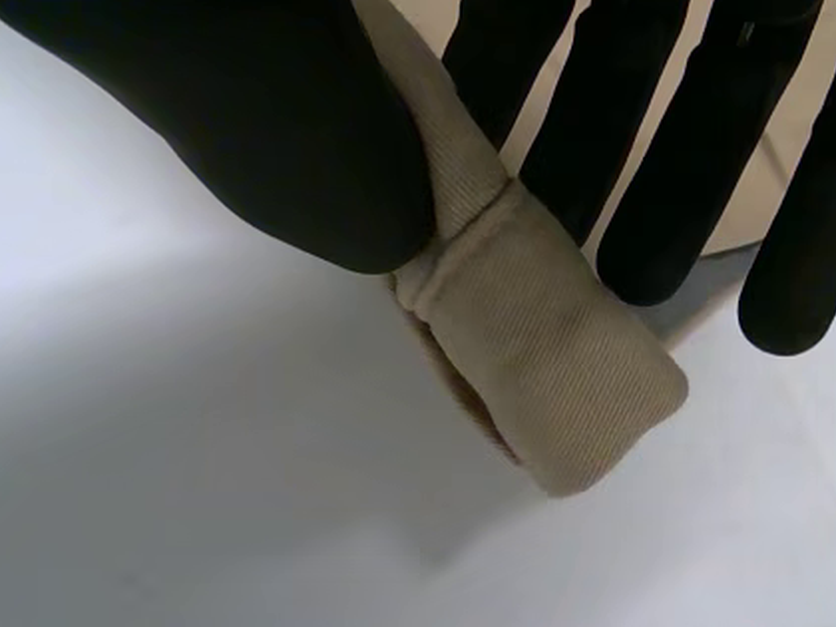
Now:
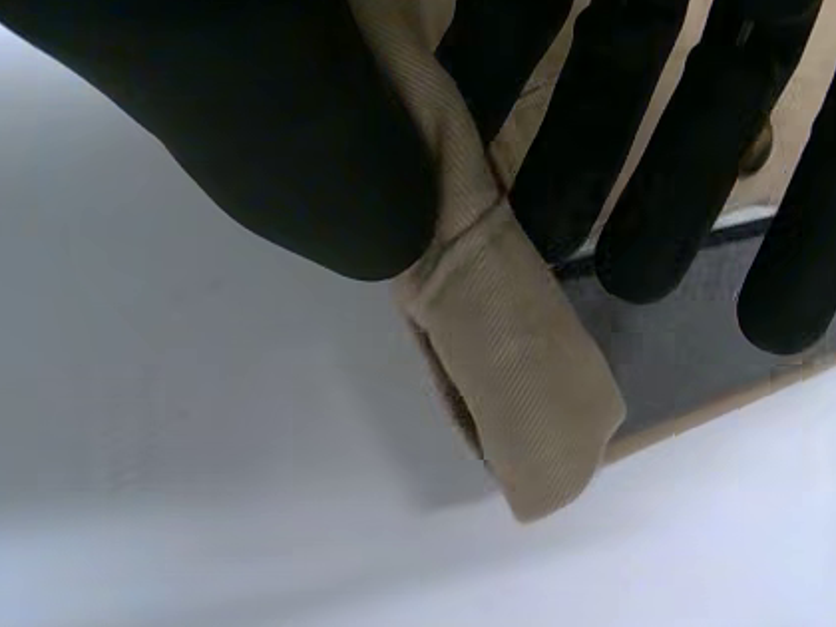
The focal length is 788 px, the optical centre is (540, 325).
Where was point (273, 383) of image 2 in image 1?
[66, 607]
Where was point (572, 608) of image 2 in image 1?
out of view
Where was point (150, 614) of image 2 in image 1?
out of view
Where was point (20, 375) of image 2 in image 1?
out of view
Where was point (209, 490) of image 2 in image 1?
out of view
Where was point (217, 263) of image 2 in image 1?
out of view
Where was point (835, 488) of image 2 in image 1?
[707, 501]
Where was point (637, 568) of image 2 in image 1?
out of view
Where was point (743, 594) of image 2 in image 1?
out of view
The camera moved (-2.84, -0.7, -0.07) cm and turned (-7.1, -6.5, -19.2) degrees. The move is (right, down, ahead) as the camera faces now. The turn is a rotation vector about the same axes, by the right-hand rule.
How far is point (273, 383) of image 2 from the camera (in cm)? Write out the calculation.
Match in image 1: (66, 607)
Lens distortion: small
With the camera's turn undone = (66, 607) rotated by (7.1, 6.5, 19.2) degrees = (144, 348)
Parallax in x = 144 - 273 = -129 px
Pixels from centre = 144 - 540 = -396 px
Depth = (focal length × move right - pixels from centre × move ahead) / parallax = (788 × (-2.84) - (-396) × (-0.07)) / (-129) = (-2237.92 - 27.72) / (-129) = -2265.64 / (-129) = 17.6 cm
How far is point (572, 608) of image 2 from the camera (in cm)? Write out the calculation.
Match in image 1: out of view, so can't triangulate
Estimated depth ≈ 19.6 cm
